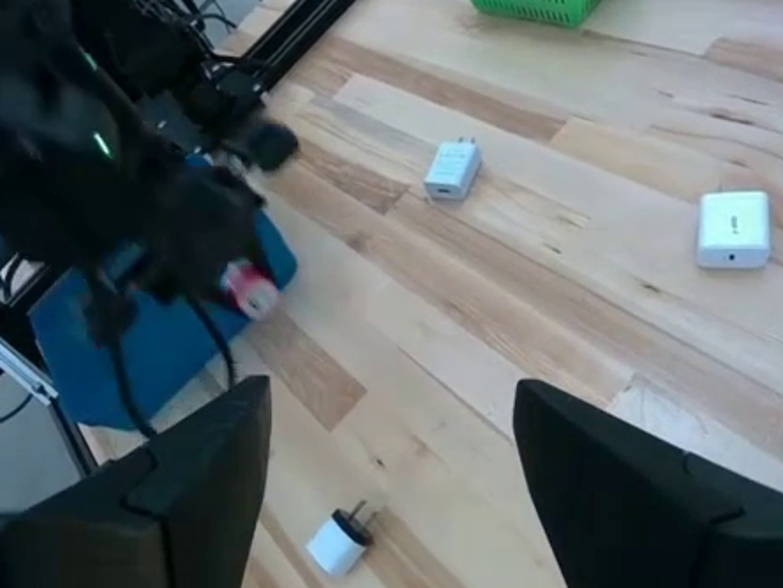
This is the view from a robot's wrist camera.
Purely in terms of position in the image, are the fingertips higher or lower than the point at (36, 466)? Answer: In the image, the fingertips appear higher than the point at (36, 466).
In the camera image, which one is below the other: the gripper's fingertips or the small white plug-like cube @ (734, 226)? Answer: The gripper's fingertips appear below the small white plug-like cube @ (734, 226) in the camera image.
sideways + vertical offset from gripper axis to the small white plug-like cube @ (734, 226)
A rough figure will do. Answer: Go 25 cm to the right and 3 cm down.
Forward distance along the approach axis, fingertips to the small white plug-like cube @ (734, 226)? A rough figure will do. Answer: 27 cm in the pointing direction.
